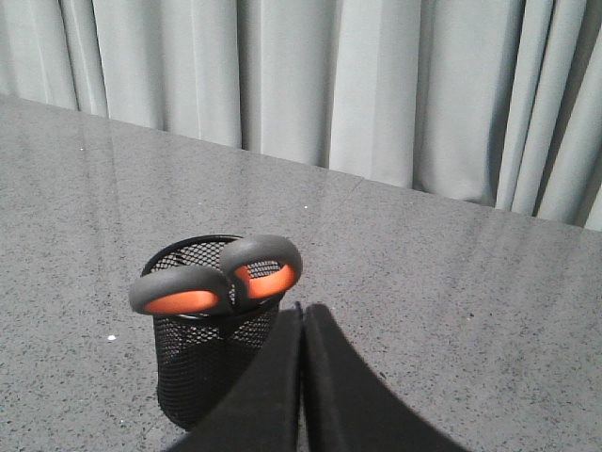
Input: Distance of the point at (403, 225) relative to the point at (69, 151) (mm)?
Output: 505 millimeters
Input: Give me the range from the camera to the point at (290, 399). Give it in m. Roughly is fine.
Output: 0.07 meters
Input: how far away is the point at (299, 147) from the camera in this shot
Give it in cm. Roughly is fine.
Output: 74 centimeters
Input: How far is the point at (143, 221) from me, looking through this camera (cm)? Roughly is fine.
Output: 53 centimeters
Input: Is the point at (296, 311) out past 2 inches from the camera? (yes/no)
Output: Yes
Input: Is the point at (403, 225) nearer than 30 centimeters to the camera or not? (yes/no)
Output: No
